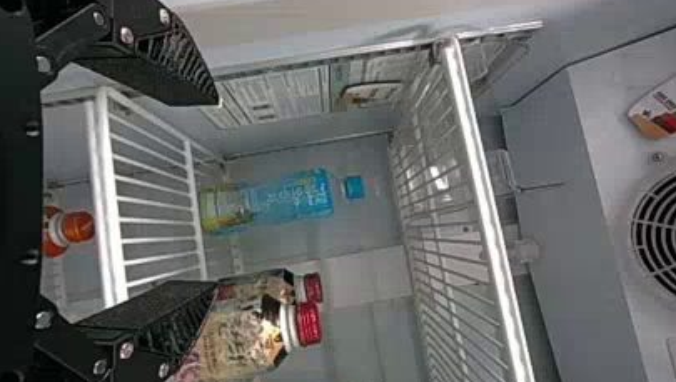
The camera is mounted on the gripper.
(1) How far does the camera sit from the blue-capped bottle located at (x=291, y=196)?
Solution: Roughly 43.9 cm.
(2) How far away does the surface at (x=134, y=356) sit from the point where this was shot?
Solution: Maybe 11.2 cm.
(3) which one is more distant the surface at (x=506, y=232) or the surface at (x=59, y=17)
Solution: The farther one is the surface at (x=506, y=232).
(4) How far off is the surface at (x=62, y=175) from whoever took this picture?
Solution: Roughly 55.4 cm.
